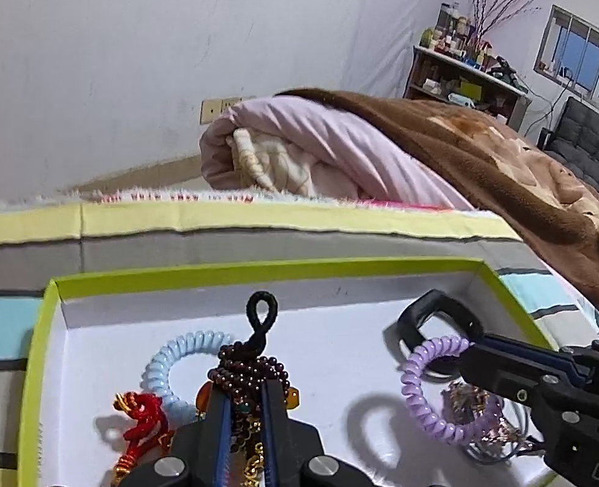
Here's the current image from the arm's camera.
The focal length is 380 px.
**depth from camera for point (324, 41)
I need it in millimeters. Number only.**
1502

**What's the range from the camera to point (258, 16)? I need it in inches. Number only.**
47.0

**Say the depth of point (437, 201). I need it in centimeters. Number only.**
48.6

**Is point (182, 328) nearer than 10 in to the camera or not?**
yes

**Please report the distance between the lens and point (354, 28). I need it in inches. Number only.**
62.4

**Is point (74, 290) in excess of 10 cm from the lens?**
yes

